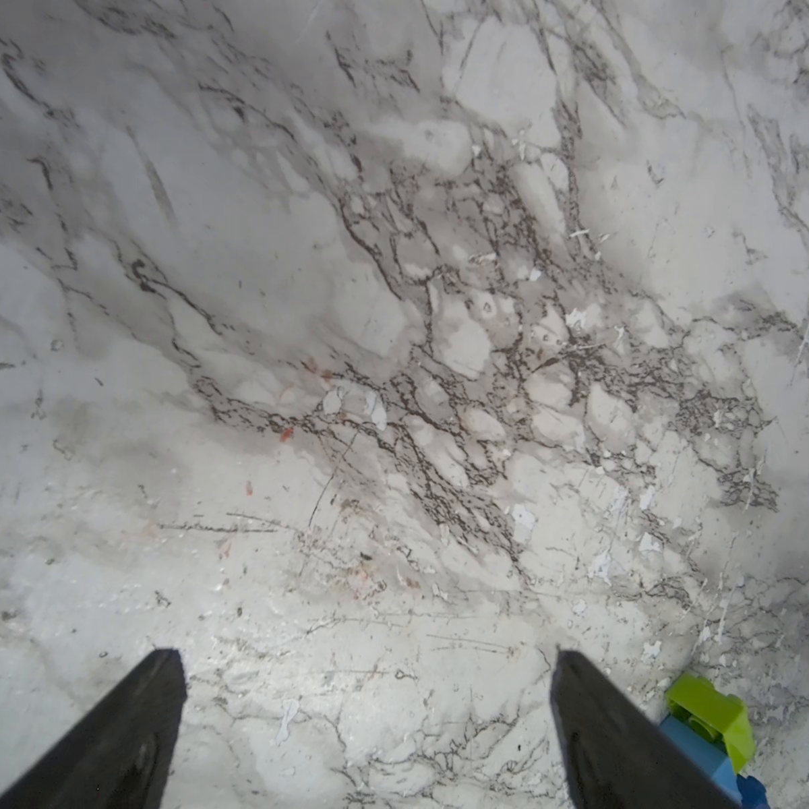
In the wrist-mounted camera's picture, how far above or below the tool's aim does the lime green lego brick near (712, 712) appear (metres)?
down 0.159 metres

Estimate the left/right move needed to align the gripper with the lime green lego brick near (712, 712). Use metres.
right 0.191 metres

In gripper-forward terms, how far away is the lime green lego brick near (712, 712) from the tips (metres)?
roughly 0.088 metres

